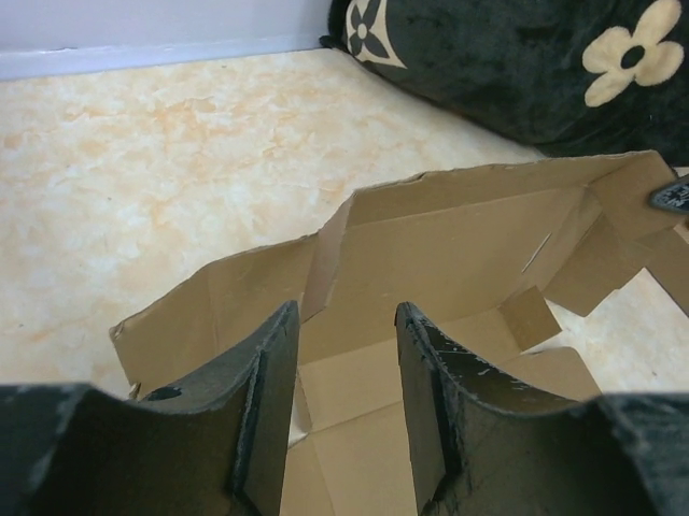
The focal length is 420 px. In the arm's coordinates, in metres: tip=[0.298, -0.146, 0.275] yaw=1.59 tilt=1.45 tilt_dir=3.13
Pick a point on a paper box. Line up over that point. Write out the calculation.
Paper box: at (479, 244)
Spot straight below the gripper: (286, 439)
Offset right in the picture ≈ 0.134 m
Offset up in the picture ≈ 0.132 m
Picture right, in the arm's axes = (cos(yaw), sin(yaw)) = (cos(1.59), sin(1.59)) = (-0.019, 1.000)
Picture up, in the arm's axes = (-sin(yaw), cos(yaw)) = (-1.000, -0.019)
Move = offset right × picture right + offset up × picture up = 0.134 × (-0.019, 1.000) + 0.132 × (-1.000, -0.019) = (-0.135, 0.131) m
Target = tip + move = (0.298, -0.146) + (-0.135, 0.131) = (0.163, -0.015) m
Distance to move = √((-0.135)² + 0.131²) = 0.188 m
Lined up already (within 0.02 m)? 0.188 ≥ 0.02, so no
